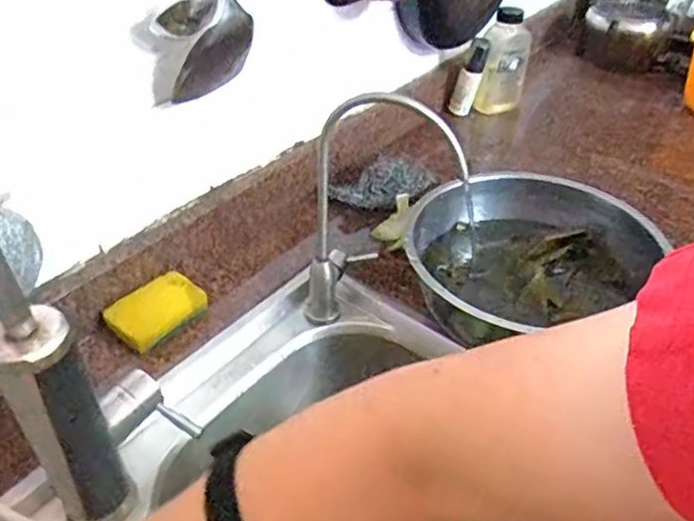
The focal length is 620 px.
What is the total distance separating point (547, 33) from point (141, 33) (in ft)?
2.661

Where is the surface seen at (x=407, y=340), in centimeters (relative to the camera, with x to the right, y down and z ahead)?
(6.5, 8.6, 67.3)

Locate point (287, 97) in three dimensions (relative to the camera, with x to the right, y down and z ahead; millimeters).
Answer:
(-105, -286, 1098)

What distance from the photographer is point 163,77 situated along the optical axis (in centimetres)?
60.6

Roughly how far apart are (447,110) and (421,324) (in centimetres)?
49.6

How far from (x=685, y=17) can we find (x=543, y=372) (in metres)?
1.197

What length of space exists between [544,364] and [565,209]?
488mm

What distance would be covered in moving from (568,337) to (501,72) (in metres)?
0.834

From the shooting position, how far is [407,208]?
785 mm

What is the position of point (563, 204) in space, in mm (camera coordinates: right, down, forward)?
(242, -63, 695)

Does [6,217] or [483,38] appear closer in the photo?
[6,217]

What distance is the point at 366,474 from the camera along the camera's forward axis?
0.279 meters

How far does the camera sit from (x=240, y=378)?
0.640 m

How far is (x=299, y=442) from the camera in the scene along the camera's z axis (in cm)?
29.2

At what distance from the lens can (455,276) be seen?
663mm

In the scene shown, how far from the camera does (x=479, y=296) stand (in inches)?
25.59

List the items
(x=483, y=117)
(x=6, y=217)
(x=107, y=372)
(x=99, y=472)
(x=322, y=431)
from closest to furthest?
(x=322, y=431) → (x=99, y=472) → (x=6, y=217) → (x=107, y=372) → (x=483, y=117)

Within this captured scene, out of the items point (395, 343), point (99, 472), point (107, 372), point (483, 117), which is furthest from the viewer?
point (483, 117)

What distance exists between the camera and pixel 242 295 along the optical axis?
703 millimetres

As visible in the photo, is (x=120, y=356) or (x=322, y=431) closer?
(x=322, y=431)

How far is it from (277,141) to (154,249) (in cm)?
54.9

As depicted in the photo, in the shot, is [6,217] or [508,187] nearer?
[6,217]

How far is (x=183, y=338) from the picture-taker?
25.41 inches
